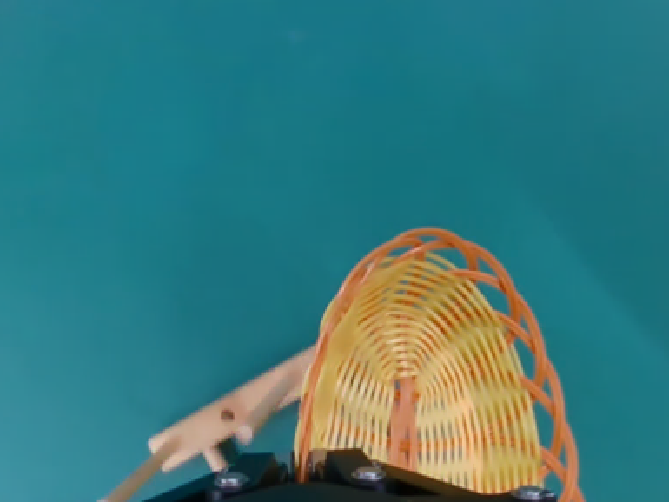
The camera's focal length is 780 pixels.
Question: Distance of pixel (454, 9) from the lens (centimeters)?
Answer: 44.0 centimeters

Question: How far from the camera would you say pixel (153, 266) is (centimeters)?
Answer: 49.2 centimeters

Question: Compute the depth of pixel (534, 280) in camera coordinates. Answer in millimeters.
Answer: 449 millimeters

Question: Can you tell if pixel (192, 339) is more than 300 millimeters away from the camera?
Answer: Yes

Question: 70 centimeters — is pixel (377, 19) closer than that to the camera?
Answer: Yes

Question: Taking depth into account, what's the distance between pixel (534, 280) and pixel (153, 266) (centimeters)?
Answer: 23.1 centimeters

